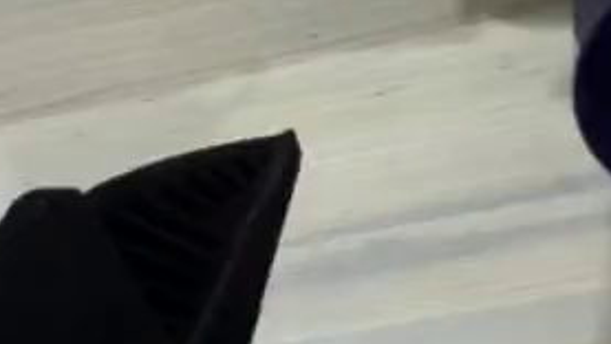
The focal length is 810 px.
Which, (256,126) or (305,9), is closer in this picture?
(305,9)

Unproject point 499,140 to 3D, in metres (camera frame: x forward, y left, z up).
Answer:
(0.326, -0.079, 0.013)

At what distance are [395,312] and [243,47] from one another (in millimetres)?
150

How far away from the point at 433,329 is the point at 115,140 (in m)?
0.169

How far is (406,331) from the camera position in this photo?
0.397 m

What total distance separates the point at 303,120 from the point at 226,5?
0.057 metres

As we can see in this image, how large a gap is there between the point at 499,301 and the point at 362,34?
0.489ft

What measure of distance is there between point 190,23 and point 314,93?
54 millimetres

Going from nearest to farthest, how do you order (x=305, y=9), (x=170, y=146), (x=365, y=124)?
(x=305, y=9)
(x=365, y=124)
(x=170, y=146)

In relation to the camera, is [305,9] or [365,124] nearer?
[305,9]

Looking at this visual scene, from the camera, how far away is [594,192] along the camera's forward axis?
0.333 metres

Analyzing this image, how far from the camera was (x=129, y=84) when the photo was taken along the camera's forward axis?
0.342 m

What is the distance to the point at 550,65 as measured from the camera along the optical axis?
0.992ft

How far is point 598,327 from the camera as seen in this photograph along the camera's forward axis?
1.235ft

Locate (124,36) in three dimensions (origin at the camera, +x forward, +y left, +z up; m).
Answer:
(0.330, 0.069, 0.053)

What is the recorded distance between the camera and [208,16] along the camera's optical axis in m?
0.318

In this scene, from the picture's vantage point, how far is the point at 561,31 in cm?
29.4

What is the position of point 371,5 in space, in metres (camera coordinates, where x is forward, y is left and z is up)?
(0.302, -0.024, 0.063)

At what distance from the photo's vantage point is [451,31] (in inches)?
11.89

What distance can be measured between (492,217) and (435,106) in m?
0.061

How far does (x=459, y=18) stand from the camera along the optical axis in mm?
298

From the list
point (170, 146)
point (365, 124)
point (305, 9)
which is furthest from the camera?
point (170, 146)
